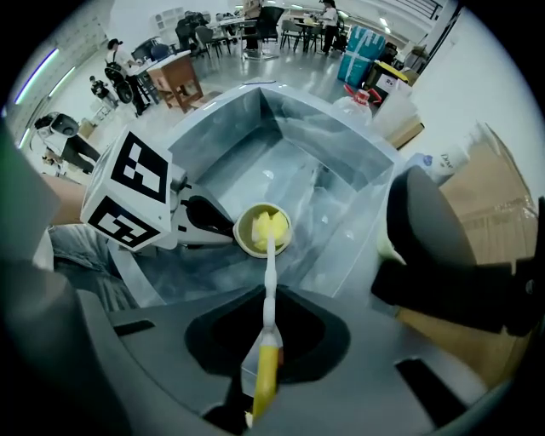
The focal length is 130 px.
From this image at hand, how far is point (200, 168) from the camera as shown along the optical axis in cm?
27.1

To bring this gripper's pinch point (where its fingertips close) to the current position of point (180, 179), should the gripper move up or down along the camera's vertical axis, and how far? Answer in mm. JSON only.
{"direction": "up", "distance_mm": 98}

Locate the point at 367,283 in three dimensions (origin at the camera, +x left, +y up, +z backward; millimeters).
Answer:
(-120, -80, -132)

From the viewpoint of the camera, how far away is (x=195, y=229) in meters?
0.148

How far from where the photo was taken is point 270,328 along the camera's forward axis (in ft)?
0.296

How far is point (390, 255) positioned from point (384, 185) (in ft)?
0.424

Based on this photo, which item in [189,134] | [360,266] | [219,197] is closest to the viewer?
[360,266]

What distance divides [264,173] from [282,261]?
0.210m

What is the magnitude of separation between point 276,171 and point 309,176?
0.277 ft

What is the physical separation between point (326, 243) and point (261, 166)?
241 mm

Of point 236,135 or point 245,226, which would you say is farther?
point 236,135

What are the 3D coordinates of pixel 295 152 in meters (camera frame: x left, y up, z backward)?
(-0.059, 0.182, -0.318)

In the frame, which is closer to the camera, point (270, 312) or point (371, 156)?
point (270, 312)

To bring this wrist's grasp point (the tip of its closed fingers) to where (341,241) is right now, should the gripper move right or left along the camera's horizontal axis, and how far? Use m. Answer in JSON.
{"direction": "right", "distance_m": 0.131}

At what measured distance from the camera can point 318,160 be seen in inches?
12.50

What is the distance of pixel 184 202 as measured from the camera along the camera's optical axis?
14.8cm

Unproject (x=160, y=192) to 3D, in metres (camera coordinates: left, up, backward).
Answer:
(0.096, 0.024, -0.088)

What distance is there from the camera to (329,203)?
29.7 cm

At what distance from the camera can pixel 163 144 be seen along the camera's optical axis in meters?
0.175

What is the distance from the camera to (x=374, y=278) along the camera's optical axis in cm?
13.4

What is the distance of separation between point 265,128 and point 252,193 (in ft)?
0.699

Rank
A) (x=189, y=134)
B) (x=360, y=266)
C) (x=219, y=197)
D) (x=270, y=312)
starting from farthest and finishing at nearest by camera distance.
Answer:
(x=219, y=197) → (x=189, y=134) → (x=360, y=266) → (x=270, y=312)

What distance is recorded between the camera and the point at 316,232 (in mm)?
281

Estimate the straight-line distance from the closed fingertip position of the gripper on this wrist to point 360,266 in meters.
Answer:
0.120

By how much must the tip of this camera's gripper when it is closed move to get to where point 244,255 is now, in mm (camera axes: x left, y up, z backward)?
(52, -20, -154)

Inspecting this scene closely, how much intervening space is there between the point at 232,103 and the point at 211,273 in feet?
1.199

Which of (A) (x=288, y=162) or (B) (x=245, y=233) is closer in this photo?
(B) (x=245, y=233)
